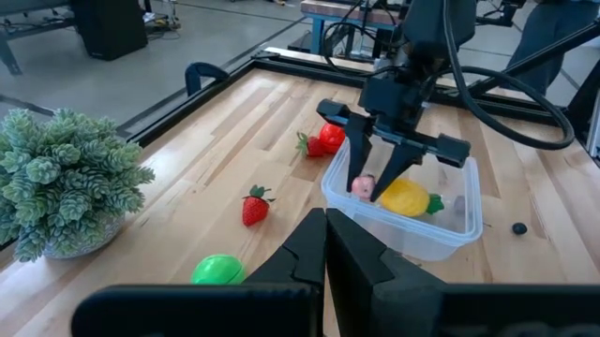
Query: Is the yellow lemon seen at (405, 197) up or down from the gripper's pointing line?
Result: down
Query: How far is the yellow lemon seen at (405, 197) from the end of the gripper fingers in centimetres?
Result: 27.3 cm
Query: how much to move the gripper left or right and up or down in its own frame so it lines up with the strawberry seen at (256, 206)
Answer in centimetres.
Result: left by 6.6 cm and down by 10.9 cm
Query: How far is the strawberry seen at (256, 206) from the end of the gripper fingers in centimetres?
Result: 26.5 cm
